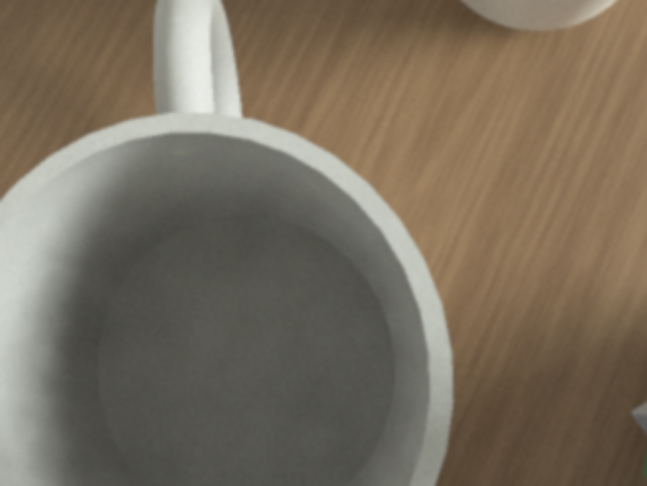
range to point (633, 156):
8.4 inches
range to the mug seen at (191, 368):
8.1 inches
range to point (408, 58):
8.5 inches
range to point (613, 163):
8.4 inches
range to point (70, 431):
6.9 inches
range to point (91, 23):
8.7 inches
